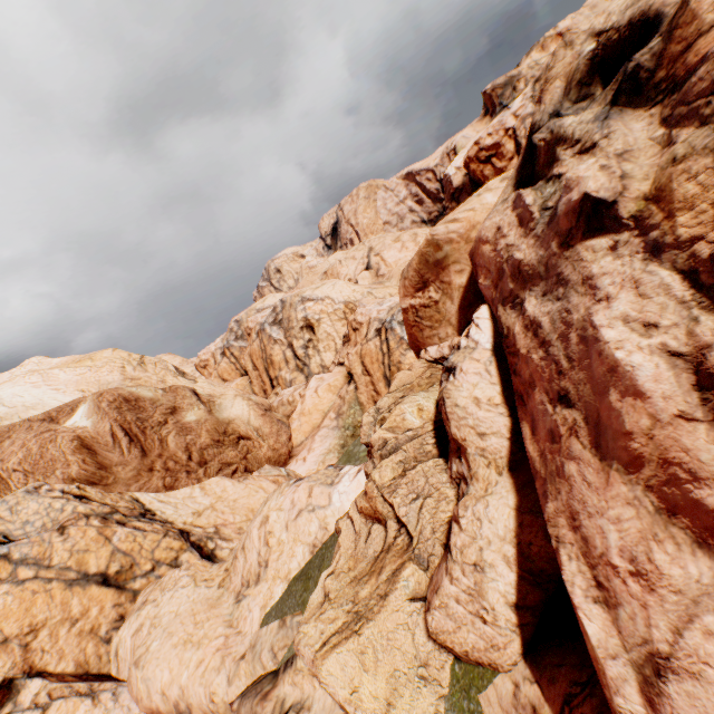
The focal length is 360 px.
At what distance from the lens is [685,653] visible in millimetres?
2570

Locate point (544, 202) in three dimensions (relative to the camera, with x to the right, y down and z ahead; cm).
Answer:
(273, -225, 519)

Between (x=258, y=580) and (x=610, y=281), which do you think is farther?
(x=258, y=580)

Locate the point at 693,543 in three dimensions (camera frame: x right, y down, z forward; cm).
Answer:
(252, 140, 268)

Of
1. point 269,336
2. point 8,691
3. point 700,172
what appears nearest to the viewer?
point 700,172

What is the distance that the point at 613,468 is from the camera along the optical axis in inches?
127

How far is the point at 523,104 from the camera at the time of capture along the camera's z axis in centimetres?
5191

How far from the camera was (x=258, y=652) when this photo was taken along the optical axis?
9047 mm

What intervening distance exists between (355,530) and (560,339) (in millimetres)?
6467

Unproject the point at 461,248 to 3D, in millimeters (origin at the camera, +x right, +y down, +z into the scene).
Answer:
(2295, -2393, 7855)

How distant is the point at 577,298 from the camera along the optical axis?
13.5 feet

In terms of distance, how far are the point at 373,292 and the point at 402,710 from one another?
142 ft

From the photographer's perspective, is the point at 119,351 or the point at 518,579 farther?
the point at 119,351

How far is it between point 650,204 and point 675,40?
237cm

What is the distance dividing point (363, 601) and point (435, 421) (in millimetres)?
3763

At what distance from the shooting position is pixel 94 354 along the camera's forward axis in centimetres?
3231

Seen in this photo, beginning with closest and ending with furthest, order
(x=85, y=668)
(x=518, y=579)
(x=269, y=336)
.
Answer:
(x=518, y=579), (x=85, y=668), (x=269, y=336)

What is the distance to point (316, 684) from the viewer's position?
7348mm

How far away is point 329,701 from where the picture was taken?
6.94m

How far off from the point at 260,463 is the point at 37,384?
61.7ft

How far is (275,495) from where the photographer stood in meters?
13.4

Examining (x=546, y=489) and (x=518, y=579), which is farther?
(x=518, y=579)

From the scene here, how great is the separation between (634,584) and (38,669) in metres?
17.2
